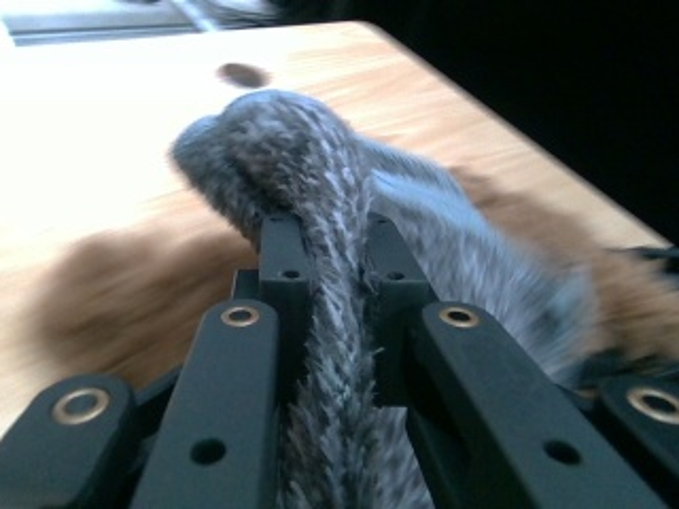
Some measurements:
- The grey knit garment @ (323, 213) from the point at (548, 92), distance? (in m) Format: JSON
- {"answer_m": 1.230}
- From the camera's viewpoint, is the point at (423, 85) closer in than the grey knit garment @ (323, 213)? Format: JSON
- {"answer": false}
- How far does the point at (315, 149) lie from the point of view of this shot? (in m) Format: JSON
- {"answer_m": 0.112}
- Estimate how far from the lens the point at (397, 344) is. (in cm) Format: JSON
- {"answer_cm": 9.0}
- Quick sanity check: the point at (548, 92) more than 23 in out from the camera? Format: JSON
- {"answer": true}
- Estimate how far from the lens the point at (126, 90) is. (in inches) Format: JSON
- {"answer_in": 14.6}
